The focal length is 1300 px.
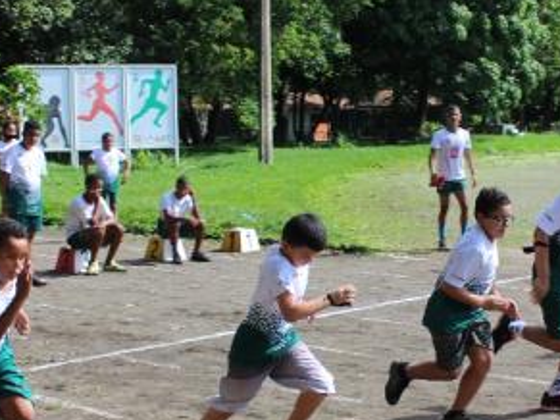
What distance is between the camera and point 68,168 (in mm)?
32418

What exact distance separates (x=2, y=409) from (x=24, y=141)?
957 centimetres

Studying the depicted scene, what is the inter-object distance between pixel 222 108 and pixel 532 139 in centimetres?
1169

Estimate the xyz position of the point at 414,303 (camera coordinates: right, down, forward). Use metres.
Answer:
(1.54, 1.07, 14.76)

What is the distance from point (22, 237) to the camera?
7443mm

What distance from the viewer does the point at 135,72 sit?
1191 inches

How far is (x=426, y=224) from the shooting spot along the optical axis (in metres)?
22.4

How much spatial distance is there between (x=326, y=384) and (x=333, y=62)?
3968cm

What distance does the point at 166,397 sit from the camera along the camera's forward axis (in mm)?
10218

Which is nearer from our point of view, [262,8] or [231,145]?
[262,8]

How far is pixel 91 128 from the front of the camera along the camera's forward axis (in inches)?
1181

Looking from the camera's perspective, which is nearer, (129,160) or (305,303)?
(305,303)

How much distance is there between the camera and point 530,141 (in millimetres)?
46266

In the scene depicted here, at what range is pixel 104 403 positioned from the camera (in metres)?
10.0

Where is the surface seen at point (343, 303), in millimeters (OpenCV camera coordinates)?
(365, 536, 7446)

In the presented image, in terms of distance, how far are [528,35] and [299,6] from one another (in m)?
11.8

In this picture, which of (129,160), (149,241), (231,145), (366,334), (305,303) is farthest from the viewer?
(231,145)

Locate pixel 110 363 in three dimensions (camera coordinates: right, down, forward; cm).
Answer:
(-149, 135, 1156)

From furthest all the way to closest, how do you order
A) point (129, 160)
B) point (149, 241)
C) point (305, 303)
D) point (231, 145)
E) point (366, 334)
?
point (231, 145) → point (129, 160) → point (149, 241) → point (366, 334) → point (305, 303)

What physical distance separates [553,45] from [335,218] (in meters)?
33.1

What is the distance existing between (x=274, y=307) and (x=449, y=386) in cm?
328

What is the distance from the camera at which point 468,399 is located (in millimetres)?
9038

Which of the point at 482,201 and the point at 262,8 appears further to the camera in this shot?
the point at 262,8
